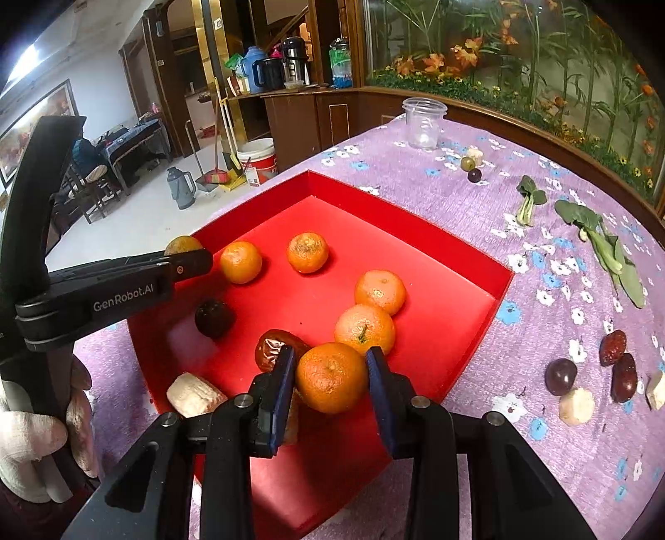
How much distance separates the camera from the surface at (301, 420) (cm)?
13.7 centimetres
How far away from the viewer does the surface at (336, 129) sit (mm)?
1280 millimetres
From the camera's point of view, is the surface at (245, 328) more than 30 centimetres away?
No
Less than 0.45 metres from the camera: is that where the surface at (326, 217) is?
Yes
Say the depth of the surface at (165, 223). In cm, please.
172.7 centimetres
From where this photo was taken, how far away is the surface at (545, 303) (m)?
0.168 metres
